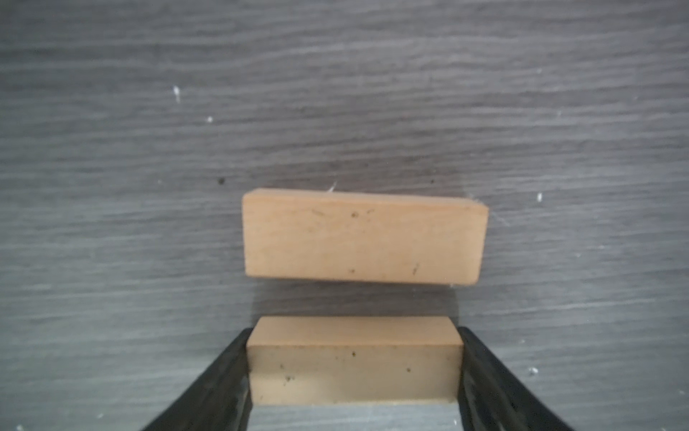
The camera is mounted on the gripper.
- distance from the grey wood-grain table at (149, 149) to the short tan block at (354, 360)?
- 9.6 cm.
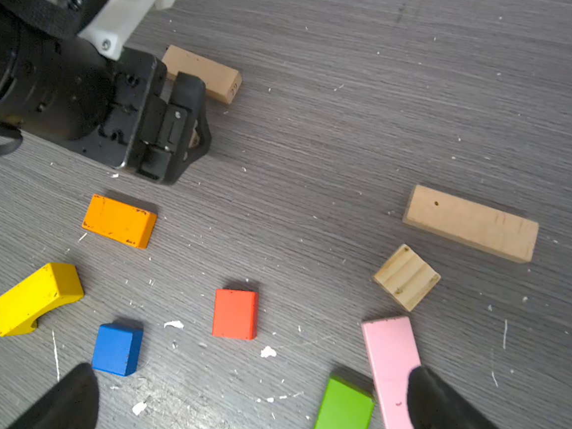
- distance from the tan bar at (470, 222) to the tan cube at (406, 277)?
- 5.4 cm.
